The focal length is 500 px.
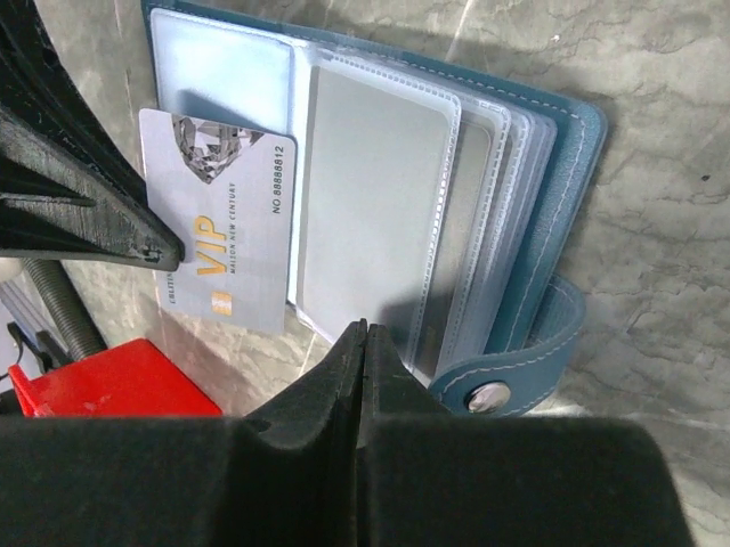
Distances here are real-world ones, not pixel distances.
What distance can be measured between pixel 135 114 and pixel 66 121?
0.324 ft

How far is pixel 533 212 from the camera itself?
118mm

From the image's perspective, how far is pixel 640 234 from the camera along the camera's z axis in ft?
0.351

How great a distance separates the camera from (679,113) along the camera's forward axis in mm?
95

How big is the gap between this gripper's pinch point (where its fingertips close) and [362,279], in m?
0.016

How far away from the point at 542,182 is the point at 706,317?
0.151 feet

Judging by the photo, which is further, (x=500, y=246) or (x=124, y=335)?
(x=124, y=335)

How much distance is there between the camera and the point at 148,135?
0.173 metres

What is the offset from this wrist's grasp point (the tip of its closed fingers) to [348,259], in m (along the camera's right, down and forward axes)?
(-0.006, -0.022, 0.005)

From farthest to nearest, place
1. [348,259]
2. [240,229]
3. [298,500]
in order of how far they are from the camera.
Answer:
[240,229]
[348,259]
[298,500]

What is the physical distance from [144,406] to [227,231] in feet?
0.558

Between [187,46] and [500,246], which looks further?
[187,46]

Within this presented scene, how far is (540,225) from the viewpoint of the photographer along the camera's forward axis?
0.118 metres

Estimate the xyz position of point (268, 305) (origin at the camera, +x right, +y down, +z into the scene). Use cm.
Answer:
(-3.7, 1.3, 19.4)

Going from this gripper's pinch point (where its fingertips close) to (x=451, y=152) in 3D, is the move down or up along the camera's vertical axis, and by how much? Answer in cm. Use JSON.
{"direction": "up", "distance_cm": 4.7}

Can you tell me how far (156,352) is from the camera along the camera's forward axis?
0.344 m

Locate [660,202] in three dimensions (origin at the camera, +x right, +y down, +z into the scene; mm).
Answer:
(63, -15, 102)

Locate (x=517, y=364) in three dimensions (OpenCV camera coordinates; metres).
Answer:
(0.033, 0.020, 0.106)

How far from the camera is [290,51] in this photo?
145 millimetres

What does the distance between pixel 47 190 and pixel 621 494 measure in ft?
0.654

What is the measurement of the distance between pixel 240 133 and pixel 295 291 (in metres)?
0.057

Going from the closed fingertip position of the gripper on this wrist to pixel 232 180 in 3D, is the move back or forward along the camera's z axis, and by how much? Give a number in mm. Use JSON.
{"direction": "forward", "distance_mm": 20}

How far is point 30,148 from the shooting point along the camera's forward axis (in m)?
0.170

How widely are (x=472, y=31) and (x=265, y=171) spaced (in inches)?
3.06

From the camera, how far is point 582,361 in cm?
12.6

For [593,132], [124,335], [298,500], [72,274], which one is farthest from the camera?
[72,274]

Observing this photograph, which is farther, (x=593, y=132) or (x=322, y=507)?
(x=593, y=132)
